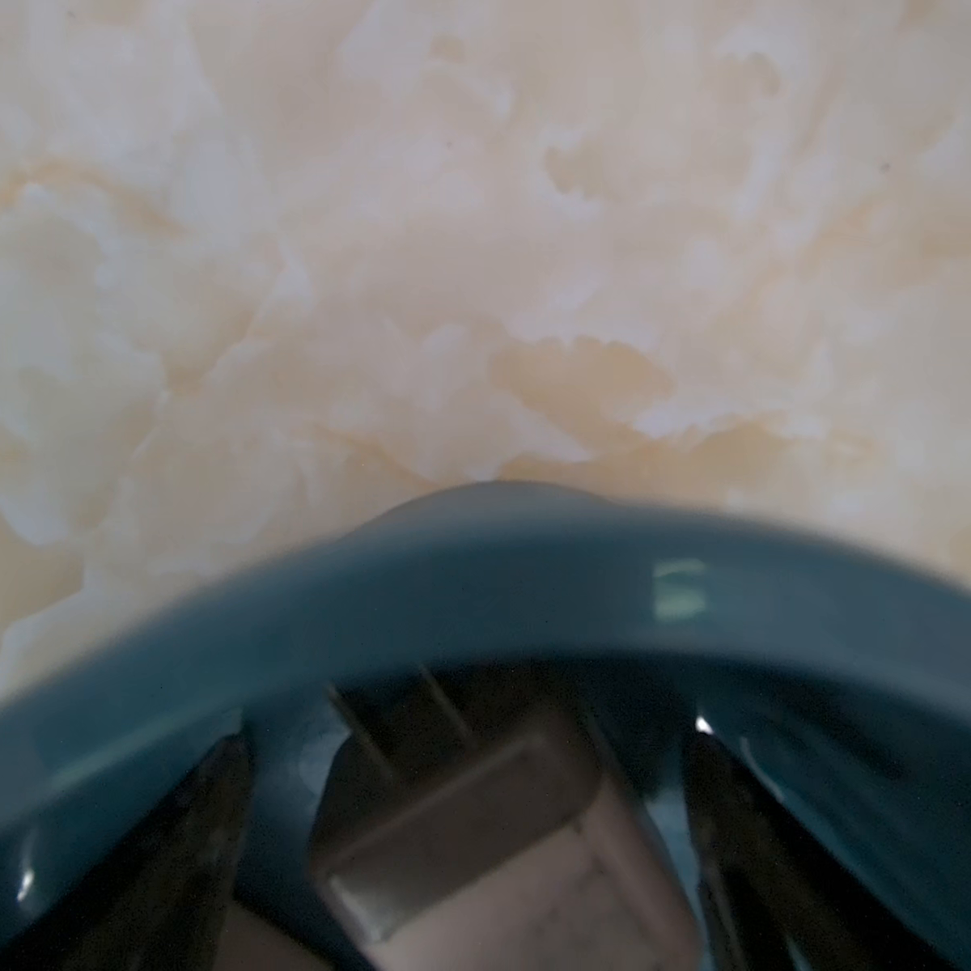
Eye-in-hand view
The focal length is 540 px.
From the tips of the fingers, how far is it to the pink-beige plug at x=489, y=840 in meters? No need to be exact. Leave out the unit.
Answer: 0.03
